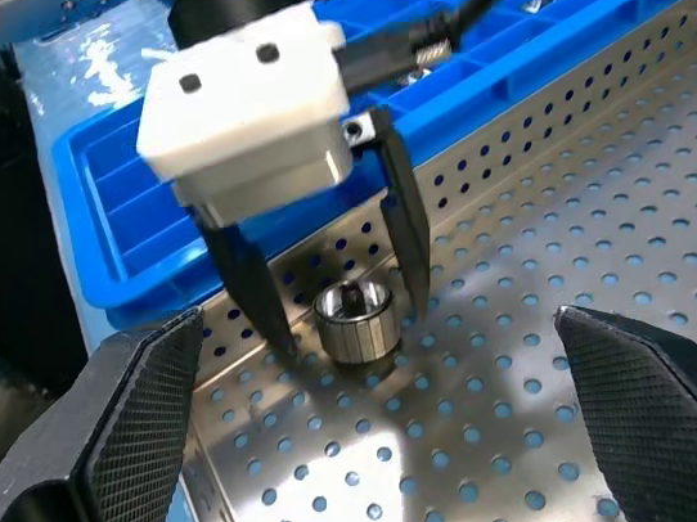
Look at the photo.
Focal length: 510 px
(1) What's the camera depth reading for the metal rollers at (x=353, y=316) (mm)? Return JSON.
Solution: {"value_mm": 210}
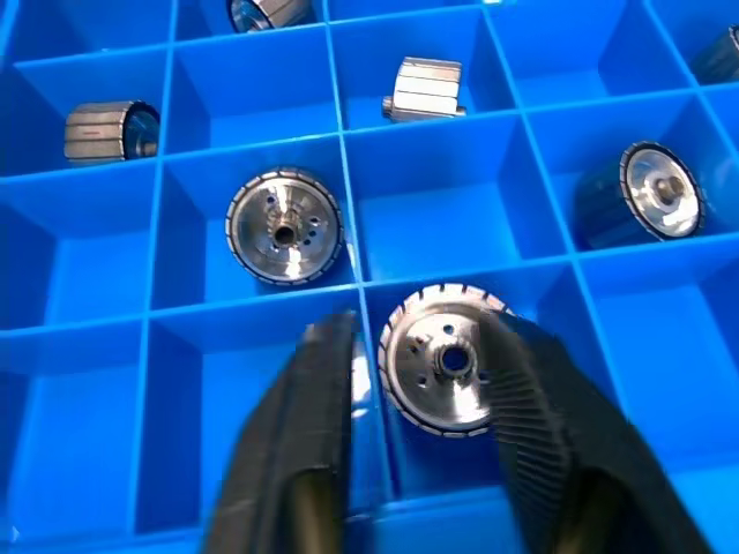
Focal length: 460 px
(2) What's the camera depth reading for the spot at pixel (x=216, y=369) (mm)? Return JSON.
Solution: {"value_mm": 150}
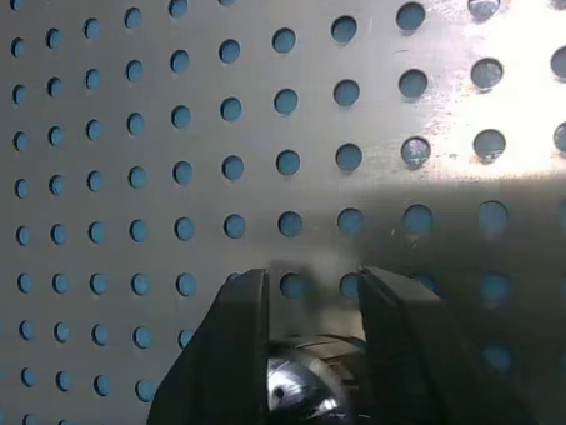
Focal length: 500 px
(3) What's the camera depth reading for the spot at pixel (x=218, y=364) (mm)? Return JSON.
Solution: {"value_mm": 68}
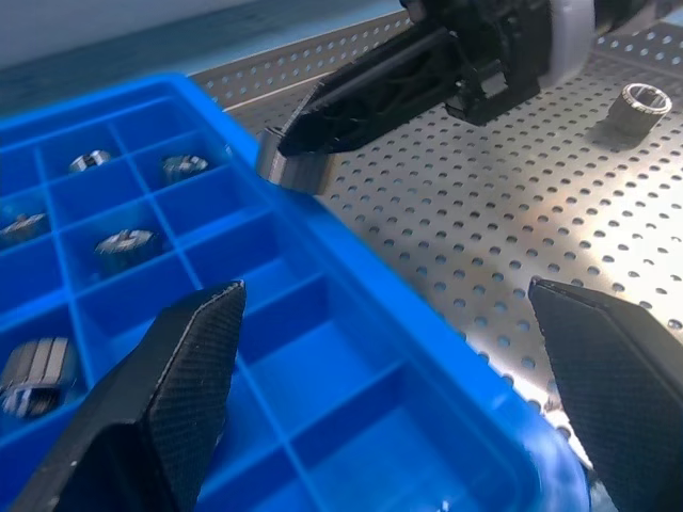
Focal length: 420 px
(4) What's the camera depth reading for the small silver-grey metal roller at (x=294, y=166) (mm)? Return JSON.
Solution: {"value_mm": 173}
